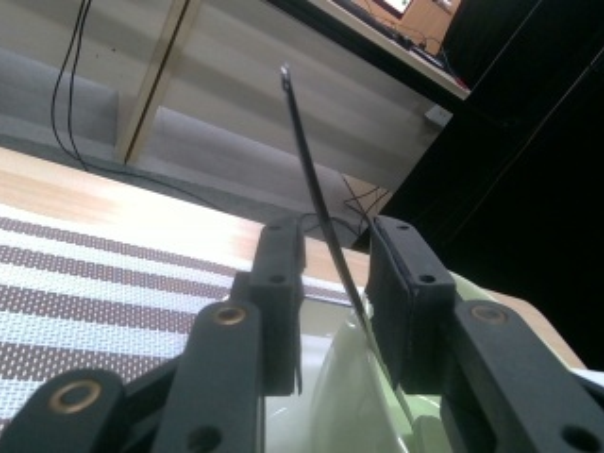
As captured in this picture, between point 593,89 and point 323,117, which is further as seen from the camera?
point 323,117

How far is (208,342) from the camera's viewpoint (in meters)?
0.064

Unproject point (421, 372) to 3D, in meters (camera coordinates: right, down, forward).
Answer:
(0.023, 0.028, 0.079)

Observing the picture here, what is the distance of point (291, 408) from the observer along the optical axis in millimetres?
159

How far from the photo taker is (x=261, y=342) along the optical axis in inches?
2.57

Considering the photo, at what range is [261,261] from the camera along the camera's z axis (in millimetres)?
85

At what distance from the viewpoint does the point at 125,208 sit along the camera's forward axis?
0.230 m

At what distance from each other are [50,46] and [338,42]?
77.0 cm

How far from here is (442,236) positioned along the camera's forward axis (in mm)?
1320

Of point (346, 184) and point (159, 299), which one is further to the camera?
point (346, 184)

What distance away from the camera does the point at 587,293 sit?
3.577ft

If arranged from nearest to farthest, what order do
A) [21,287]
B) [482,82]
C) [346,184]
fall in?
[21,287] < [482,82] < [346,184]

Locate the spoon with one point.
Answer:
(325, 221)

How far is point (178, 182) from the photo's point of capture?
1.489m

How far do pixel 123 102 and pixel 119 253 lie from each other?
1406mm

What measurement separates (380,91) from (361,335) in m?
1.505

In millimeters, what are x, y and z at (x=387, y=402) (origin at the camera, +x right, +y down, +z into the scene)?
(17, 35, 80)

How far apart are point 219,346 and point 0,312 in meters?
0.110
